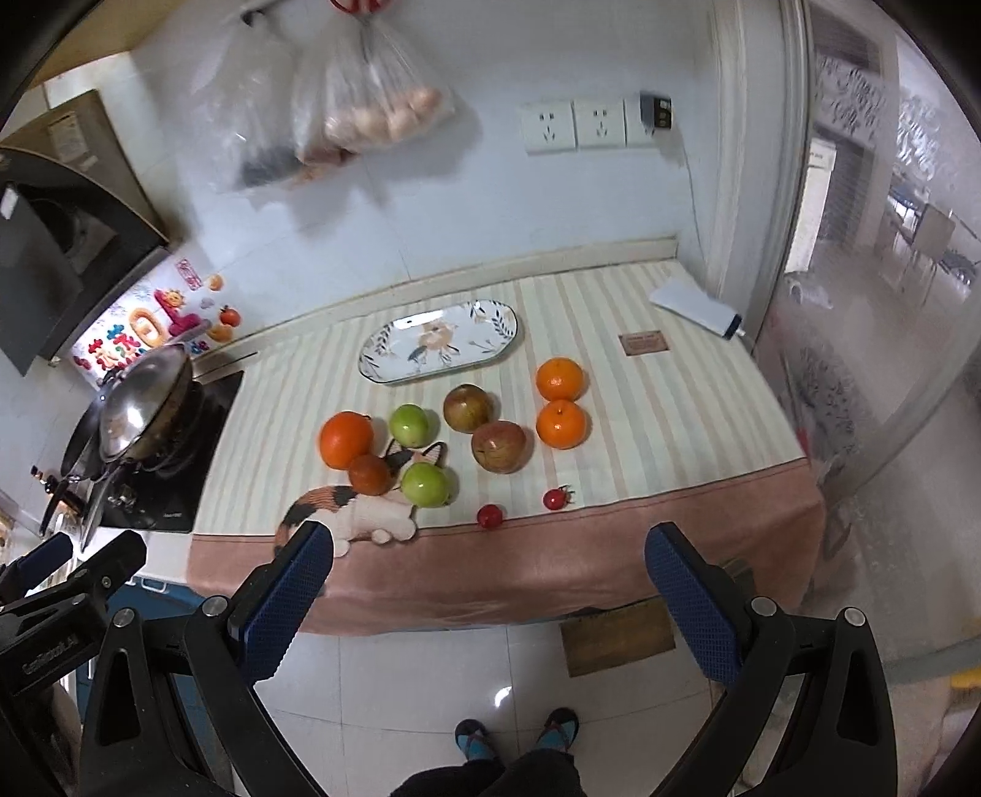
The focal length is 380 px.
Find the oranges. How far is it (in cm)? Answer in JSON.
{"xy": [561, 423], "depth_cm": 45.6}
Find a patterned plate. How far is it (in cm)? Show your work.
Pixel: (392, 334)
Opposite edges: (358, 362), (520, 323)
Span in the image = sqrt((520 - 358)^2 + (362 - 323)^2) = 167 px
Actual span: about 28.6 cm
Distance = focal length * actual span / span in the image = 380 * 28.6 / 167 = 65.1 cm
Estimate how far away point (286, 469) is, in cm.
55.8
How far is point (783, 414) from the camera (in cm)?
43.1
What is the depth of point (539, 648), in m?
0.981
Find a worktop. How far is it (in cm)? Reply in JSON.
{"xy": [674, 422], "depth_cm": 46.7}
